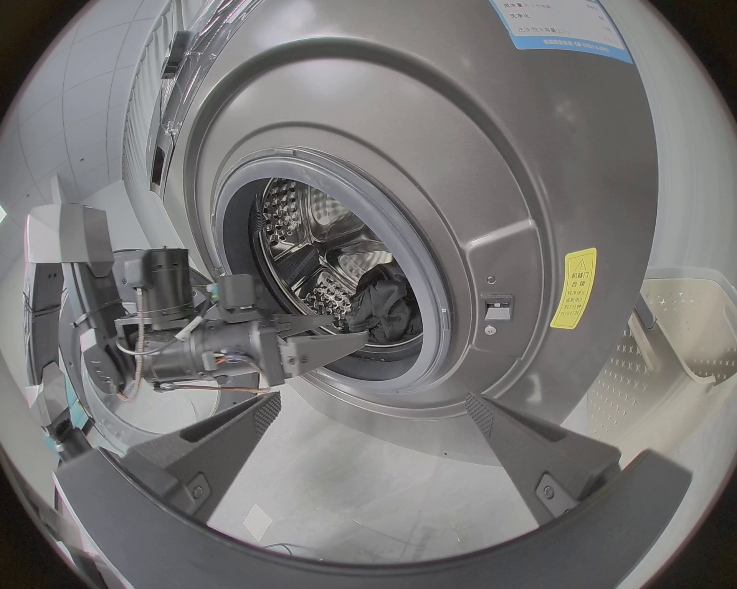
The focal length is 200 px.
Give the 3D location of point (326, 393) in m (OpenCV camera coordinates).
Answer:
(-0.083, 0.199, 0.371)

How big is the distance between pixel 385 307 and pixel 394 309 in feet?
0.054

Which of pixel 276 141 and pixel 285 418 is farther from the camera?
pixel 285 418

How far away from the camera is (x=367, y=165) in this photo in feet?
0.341

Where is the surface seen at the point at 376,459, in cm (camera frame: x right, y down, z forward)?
(2.1, 43.2, 43.1)

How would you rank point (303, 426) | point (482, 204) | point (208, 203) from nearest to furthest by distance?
point (482, 204)
point (208, 203)
point (303, 426)

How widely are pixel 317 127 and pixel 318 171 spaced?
0.028 m

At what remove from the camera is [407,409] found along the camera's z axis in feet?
0.904

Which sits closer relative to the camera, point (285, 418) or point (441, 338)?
point (441, 338)

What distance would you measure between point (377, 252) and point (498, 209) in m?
0.416

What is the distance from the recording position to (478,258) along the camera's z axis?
108 mm

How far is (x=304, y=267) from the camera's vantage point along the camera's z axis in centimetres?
51.2

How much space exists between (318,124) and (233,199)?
13.1 cm

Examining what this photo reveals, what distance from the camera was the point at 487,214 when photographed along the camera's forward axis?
0.297 feet

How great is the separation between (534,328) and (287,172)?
0.669ft

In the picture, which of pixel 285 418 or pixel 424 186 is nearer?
pixel 424 186

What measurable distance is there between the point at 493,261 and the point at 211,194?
292 millimetres

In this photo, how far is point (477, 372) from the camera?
0.162 m

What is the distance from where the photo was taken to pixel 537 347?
114 millimetres

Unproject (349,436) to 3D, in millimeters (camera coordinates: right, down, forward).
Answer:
(-54, 418, 507)

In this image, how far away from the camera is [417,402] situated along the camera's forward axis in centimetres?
24.9

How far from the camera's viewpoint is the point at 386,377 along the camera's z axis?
27.2 centimetres

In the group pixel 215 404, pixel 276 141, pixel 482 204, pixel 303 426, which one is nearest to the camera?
pixel 482 204
